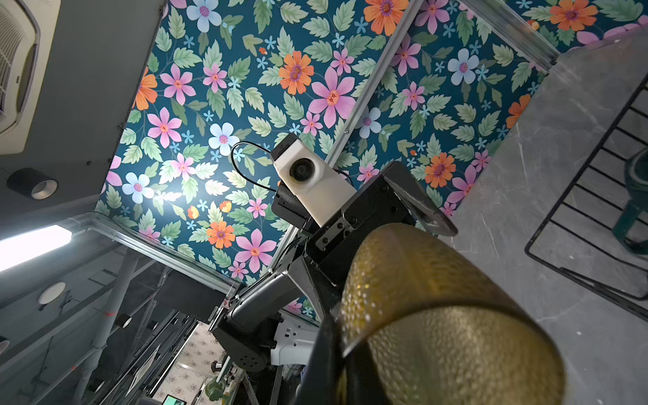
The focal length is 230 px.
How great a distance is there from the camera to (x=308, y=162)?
0.193 m

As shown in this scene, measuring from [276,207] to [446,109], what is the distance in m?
0.595

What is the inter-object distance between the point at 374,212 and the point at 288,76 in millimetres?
559

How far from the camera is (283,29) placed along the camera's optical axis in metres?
0.610

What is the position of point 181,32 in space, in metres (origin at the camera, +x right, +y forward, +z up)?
(-0.425, 0.606, 0.407)

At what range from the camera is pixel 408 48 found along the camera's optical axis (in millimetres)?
629

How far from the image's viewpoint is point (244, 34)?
0.611 meters

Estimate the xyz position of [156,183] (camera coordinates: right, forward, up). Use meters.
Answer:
(-0.556, 0.687, 0.033)

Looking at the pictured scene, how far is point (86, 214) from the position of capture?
2.181 feet

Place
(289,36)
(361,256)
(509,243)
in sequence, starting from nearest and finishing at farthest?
(361,256)
(509,243)
(289,36)

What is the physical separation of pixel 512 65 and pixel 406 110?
12.51 inches

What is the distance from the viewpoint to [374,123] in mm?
673

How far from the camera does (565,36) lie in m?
0.555

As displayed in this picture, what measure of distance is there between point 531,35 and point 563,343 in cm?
68.4

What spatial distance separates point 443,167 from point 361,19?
0.460 metres

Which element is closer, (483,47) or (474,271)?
(474,271)

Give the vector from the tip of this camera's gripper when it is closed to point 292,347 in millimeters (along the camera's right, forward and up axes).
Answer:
(-87, 327, -214)

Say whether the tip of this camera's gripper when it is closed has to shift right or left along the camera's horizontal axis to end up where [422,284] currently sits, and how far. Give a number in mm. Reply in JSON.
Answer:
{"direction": "right", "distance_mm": 27}

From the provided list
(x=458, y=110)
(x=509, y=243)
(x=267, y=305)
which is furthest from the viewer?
(x=458, y=110)

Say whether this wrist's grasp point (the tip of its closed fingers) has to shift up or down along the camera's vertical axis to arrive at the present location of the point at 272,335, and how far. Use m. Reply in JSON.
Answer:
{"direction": "down", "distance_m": 0.199}

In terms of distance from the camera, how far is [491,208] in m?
0.546

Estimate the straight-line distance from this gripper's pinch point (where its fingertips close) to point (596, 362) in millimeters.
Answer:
403

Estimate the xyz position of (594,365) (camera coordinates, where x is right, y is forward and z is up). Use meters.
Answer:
(0.319, 0.284, -0.201)

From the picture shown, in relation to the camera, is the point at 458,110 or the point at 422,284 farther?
the point at 458,110

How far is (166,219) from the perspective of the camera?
0.709 meters

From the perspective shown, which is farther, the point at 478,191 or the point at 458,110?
the point at 458,110

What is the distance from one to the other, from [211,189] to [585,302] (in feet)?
2.780
